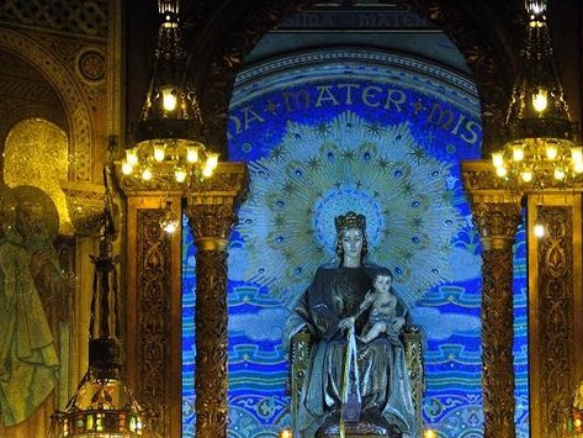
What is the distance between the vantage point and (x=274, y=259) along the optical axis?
103 ft

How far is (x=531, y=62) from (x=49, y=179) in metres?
4.40

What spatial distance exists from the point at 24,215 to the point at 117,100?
1323 millimetres

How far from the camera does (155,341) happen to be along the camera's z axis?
92.0ft

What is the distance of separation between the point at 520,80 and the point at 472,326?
3886mm

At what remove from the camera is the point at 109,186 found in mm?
28304

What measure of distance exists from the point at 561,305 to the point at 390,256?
3.47 m

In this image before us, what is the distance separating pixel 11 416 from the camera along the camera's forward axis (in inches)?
1104

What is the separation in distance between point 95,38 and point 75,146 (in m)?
1.01

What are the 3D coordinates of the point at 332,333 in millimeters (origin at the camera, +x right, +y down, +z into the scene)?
(375, 1056, 29642)

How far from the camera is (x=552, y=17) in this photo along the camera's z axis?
28.8 m

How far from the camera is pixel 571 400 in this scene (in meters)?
27.6

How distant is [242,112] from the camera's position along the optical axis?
31.7 meters

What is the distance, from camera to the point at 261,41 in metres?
31.5

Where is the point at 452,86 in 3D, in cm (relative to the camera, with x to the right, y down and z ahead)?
(159, -130, 3173)

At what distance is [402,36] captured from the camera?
104 ft

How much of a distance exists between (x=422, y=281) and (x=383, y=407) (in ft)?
7.87

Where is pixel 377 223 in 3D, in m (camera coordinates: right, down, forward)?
(0.84, 0.05, 31.31)
